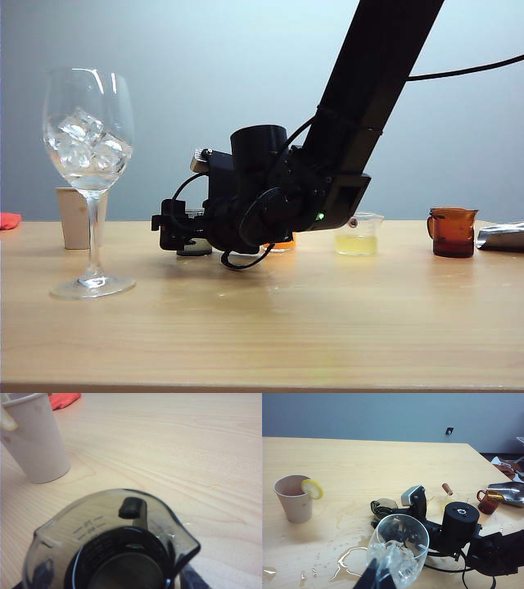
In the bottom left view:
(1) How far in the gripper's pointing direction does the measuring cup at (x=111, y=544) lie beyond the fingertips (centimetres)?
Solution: The measuring cup at (x=111, y=544): 3.7 cm.
